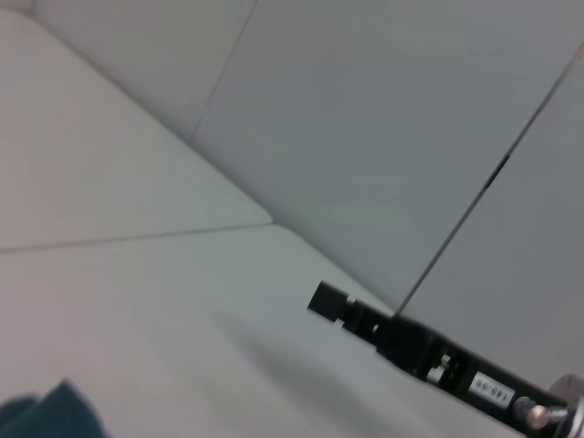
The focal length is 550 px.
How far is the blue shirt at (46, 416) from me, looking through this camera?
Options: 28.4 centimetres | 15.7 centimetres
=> 28.4 centimetres
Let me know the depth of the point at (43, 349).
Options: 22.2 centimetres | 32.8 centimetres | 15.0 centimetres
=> 32.8 centimetres
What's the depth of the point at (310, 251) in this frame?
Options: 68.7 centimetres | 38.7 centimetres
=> 68.7 centimetres
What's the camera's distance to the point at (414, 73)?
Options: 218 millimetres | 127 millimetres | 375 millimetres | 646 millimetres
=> 646 millimetres
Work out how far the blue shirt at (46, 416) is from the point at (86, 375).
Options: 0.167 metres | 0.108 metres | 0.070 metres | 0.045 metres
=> 0.045 metres
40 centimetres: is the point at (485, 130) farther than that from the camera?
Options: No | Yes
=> Yes
